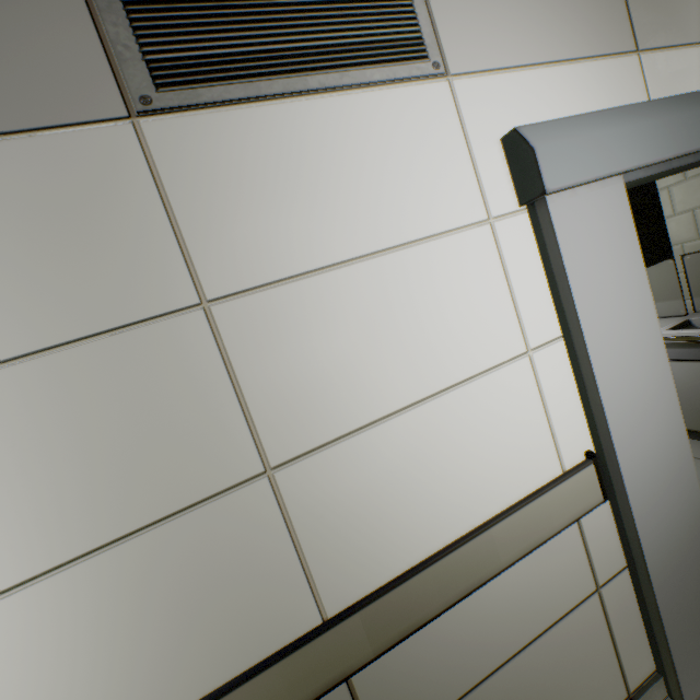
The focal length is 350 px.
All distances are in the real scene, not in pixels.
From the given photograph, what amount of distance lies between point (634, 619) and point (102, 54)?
2657mm

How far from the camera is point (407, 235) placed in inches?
44.9

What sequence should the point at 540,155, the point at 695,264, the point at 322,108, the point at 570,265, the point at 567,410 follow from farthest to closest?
the point at 695,264 → the point at 567,410 → the point at 570,265 → the point at 540,155 → the point at 322,108

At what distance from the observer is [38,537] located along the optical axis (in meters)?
0.83

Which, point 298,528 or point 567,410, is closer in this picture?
point 298,528

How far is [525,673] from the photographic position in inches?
50.1

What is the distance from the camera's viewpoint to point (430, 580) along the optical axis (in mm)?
1096

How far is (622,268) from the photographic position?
1331mm

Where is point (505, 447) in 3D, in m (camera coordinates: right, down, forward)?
(0.56, 0.35, 1.26)

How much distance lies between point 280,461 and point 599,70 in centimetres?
194

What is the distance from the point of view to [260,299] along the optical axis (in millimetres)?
995

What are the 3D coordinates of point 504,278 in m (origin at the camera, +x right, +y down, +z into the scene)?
(0.56, -0.26, 1.26)

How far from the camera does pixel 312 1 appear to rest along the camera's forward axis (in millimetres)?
1039

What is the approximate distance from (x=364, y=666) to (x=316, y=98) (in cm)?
169

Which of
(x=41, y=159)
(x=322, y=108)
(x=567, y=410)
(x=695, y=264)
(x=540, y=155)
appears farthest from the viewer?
(x=695, y=264)

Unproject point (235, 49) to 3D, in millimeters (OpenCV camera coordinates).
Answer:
(-317, -832, 970)

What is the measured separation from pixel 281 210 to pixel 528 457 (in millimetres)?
1205

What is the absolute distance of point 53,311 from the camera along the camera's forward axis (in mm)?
842

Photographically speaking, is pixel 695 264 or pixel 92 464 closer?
pixel 92 464

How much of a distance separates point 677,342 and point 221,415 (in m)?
3.44

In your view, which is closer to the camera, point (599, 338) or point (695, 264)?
point (599, 338)

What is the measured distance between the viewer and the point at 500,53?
1.27 m

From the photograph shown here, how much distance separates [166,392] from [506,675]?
1.51 meters
